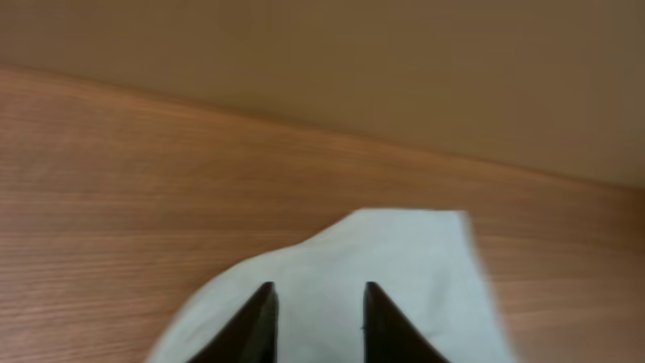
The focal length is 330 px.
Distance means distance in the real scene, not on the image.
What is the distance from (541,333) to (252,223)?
0.259 metres

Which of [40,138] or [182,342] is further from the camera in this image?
[40,138]

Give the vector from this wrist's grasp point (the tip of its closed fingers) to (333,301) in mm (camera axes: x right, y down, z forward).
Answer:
(7, 43, 115)

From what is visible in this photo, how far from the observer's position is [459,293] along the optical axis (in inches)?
10.12

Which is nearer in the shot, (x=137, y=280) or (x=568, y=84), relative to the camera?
(x=137, y=280)

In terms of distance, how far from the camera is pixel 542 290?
11.93 inches

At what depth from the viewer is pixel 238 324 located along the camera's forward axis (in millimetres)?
68

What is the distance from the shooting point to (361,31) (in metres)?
0.207

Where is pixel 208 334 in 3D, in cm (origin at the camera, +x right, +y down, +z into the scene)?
(-6.1, 8.0, 17.1)

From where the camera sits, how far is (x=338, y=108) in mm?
268

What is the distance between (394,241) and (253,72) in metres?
0.164

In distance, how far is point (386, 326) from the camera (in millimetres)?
67

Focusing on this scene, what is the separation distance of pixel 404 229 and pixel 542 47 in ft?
0.557

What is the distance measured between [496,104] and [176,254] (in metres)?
0.283

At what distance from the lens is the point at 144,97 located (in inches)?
8.96

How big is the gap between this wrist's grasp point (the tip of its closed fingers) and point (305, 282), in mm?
118

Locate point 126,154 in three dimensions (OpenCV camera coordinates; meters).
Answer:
(-0.123, -0.017, 0.203)

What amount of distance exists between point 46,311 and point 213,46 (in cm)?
16.4

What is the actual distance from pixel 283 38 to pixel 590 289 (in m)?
0.385

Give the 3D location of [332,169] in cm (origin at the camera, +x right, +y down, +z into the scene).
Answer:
(0.7, -1.0, 27.0)

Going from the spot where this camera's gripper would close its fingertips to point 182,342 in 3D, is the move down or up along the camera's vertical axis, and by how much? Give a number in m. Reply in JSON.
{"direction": "down", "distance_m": 0.047}

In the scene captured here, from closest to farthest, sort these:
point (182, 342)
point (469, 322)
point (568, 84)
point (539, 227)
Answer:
1. point (182, 342)
2. point (469, 322)
3. point (568, 84)
4. point (539, 227)

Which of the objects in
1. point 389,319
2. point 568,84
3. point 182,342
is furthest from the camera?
point 568,84

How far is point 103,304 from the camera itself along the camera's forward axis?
0.158 m

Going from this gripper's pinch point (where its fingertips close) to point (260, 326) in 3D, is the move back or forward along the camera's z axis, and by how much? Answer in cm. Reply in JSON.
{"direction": "back", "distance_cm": 2.4}

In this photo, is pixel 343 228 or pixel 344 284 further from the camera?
pixel 343 228

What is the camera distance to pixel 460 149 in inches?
13.85
